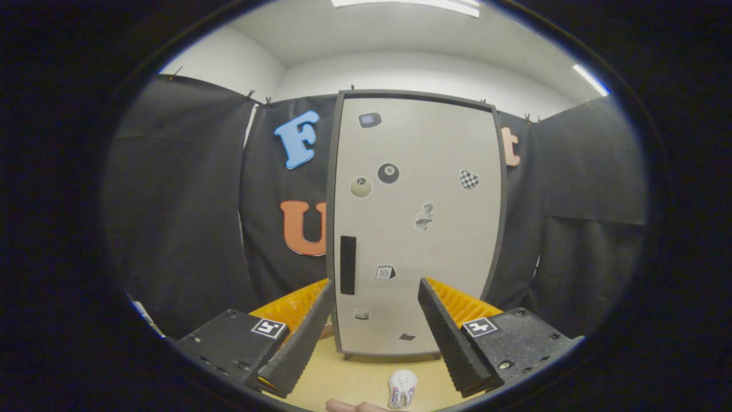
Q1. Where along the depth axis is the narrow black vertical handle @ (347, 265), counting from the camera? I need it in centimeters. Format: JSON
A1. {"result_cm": 35.8}

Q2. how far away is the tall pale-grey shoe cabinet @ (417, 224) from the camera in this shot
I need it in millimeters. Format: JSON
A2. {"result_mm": 345}

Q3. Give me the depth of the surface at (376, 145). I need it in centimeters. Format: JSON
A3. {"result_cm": 34.4}

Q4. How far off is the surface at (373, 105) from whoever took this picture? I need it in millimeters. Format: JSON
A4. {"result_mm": 342}

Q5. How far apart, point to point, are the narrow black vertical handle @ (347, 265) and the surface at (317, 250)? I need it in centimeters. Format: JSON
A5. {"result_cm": 49.1}

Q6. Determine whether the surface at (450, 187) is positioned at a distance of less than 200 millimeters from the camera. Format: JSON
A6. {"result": false}

